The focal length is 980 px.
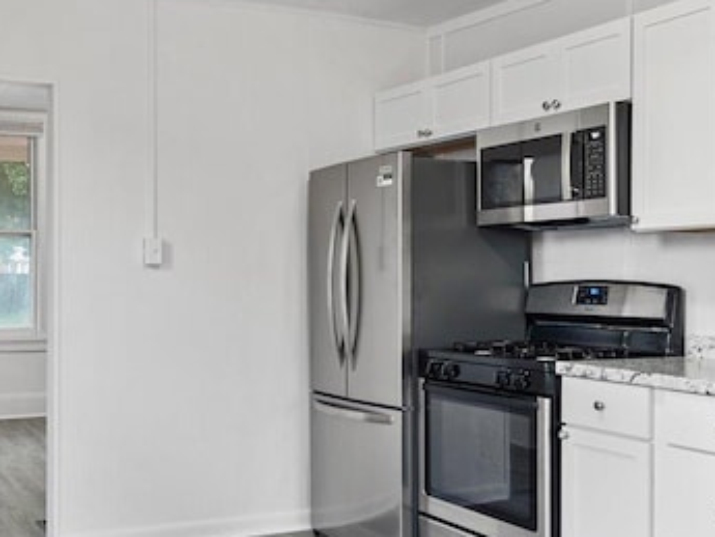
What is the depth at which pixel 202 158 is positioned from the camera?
461 centimetres

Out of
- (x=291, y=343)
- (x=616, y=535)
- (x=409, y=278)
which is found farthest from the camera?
(x=291, y=343)

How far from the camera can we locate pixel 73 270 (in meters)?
4.30

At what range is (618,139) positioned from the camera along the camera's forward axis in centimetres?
358

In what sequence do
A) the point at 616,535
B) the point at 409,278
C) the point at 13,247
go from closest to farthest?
the point at 616,535, the point at 409,278, the point at 13,247

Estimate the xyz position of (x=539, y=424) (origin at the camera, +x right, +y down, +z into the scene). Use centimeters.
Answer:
(63, 54, 346)

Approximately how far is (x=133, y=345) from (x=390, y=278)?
1243mm

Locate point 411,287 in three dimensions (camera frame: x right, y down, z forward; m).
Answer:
(0.22, 0.08, 4.08)

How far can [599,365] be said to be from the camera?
3314mm

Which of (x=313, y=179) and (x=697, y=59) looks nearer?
(x=697, y=59)

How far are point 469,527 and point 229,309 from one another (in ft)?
5.19

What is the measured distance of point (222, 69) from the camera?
4673mm

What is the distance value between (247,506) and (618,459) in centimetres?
207

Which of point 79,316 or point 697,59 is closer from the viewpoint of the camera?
point 697,59

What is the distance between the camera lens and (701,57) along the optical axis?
130 inches

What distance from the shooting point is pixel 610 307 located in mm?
3964

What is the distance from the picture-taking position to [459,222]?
4.21m

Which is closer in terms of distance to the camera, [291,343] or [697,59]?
[697,59]

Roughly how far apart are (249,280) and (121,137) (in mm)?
914

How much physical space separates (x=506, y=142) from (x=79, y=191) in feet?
6.15

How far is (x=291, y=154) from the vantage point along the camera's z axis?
484cm

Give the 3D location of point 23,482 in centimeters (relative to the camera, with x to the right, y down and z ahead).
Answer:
(-198, 127, 564)

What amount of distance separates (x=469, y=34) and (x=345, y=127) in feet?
2.50
